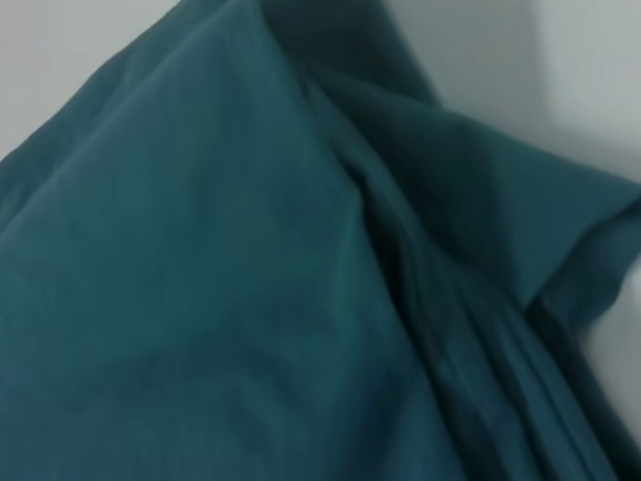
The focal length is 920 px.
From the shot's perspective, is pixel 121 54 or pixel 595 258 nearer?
pixel 595 258

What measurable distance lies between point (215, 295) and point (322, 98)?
56mm

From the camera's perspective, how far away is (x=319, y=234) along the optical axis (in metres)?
0.220

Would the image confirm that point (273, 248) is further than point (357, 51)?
No

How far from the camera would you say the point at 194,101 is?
24.0cm

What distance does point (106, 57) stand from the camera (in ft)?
1.184

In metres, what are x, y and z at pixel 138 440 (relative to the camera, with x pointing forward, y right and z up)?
(0.232, -0.045, -0.050)

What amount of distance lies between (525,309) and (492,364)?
17mm

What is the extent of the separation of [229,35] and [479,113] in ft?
0.238

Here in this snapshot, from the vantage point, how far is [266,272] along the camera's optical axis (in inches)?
8.83

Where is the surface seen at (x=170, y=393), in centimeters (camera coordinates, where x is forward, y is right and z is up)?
(23.1, -3.7, -3.8)

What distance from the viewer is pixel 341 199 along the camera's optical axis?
219 millimetres

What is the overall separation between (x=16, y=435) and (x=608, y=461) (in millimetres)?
153

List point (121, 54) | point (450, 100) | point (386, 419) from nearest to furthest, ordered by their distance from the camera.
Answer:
point (386, 419) < point (450, 100) < point (121, 54)

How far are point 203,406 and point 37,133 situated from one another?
0.578ft

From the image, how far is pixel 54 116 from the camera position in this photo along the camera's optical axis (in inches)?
13.96

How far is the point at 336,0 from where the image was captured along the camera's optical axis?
280 mm

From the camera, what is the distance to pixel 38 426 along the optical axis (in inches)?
9.82

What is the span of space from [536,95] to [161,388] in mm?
125

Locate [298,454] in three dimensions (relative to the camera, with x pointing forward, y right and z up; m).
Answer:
(0.206, -0.005, -0.047)

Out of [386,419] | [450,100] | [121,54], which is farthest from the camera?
[121,54]

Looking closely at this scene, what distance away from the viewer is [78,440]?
0.792 ft
